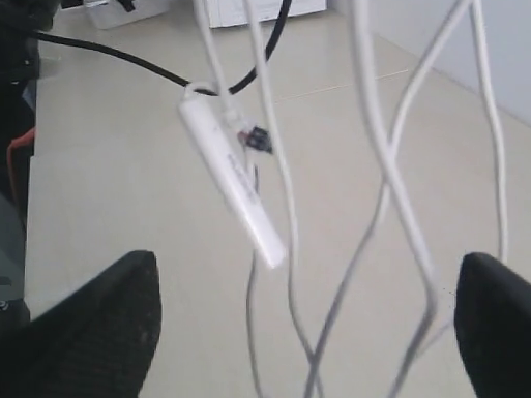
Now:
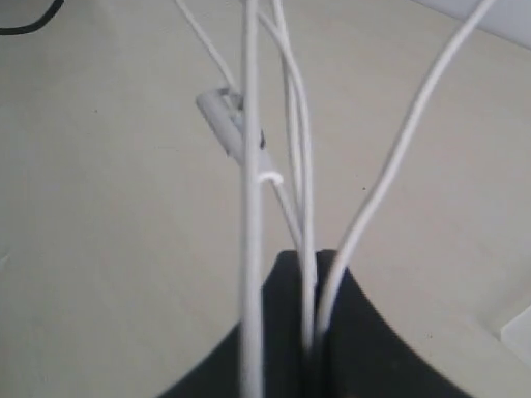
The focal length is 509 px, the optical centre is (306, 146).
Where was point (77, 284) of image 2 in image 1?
hidden
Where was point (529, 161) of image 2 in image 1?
out of view
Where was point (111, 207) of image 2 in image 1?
[201, 247]
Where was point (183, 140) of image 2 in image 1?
[277, 201]
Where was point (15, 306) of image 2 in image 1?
hidden
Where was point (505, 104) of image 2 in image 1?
out of view
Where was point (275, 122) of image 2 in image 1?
[367, 205]
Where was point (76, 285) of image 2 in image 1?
hidden
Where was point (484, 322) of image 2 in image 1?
out of view
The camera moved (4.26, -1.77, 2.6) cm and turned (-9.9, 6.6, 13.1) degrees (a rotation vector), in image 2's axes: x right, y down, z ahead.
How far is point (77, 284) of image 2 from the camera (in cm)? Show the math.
In image 1: hidden, so can't triangulate
Depth by eye ≈ 48.6 cm
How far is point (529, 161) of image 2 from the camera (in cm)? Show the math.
In image 1: out of view, so can't triangulate
Depth by eye ≈ 51.3 cm
